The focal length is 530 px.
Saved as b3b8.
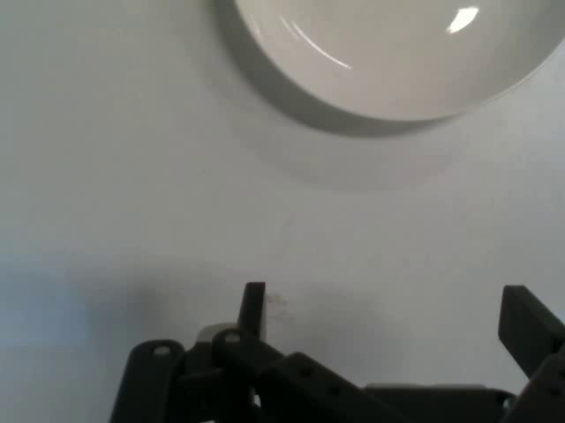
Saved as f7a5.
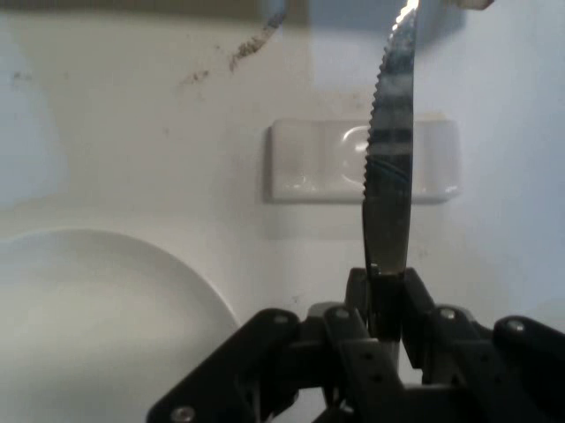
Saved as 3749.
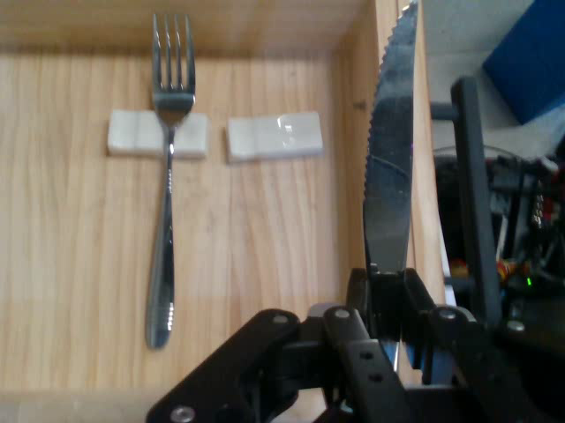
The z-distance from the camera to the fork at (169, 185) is 0.412m.
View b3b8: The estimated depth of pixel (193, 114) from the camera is 0.294m.
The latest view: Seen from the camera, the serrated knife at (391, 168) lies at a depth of 0.176m.
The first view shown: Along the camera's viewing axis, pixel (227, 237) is 0.297m out.
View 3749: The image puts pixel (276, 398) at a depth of 0.134m.
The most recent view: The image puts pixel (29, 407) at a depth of 0.290m.
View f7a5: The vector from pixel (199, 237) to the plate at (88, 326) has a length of 0.073m.
